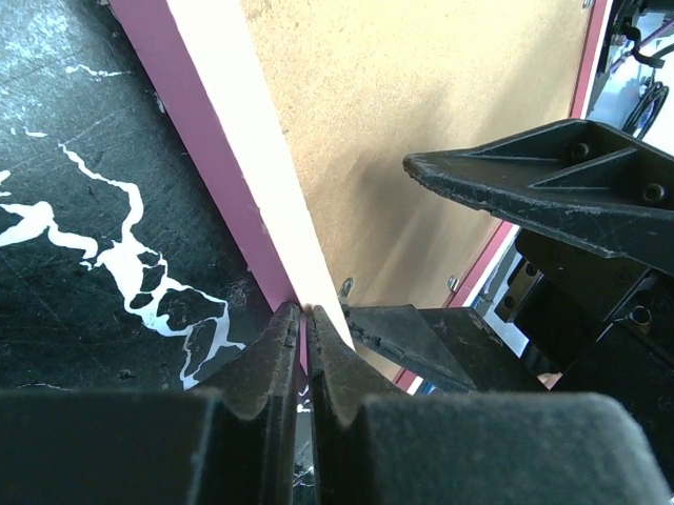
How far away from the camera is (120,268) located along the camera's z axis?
108 mm

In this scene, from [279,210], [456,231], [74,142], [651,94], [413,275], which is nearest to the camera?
[74,142]

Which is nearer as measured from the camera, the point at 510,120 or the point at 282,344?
the point at 282,344

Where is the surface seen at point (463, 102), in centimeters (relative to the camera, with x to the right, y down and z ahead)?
(5.8, -6.9, 21.3)

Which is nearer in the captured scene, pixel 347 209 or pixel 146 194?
pixel 146 194

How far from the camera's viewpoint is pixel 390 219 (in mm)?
198

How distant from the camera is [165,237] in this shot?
11.5cm

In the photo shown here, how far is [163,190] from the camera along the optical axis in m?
0.110

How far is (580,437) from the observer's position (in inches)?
1.28

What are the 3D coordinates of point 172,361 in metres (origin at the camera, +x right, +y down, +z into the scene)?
(-0.049, 0.032, 0.132)

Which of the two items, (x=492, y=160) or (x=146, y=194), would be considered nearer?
(x=146, y=194)

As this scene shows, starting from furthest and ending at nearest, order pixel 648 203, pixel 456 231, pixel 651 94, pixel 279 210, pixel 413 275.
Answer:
pixel 651 94, pixel 456 231, pixel 413 275, pixel 648 203, pixel 279 210

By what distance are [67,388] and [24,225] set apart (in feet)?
0.144

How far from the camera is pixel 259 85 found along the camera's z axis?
97 mm

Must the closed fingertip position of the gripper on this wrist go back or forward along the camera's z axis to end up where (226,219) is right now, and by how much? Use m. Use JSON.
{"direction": "back", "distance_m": 0.024}

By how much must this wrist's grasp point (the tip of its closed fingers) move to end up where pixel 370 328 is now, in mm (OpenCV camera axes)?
(25, 11, 35)

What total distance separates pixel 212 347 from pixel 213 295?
0.020 m

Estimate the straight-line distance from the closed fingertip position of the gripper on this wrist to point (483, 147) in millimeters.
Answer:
88

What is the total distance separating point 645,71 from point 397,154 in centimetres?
84.4

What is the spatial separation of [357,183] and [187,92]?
0.272 ft

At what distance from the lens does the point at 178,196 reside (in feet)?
0.374

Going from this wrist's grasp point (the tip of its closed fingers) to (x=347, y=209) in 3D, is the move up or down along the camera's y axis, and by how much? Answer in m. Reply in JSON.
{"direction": "up", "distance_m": 0.035}

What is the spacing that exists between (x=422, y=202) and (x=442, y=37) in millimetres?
73

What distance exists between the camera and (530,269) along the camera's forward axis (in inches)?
8.32

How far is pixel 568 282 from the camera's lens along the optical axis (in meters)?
0.187

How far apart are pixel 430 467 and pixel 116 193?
3.68 inches

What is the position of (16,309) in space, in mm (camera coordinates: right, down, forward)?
(-67, 12, 90)
